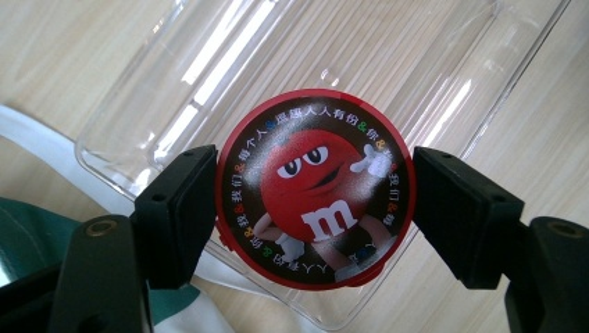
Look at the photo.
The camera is 22.4 centimeters above the table.
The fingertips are 11.3 centimeters off the table.
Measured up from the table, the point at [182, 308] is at 2.1 centimeters.
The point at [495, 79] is 0.0 centimeters above the table.
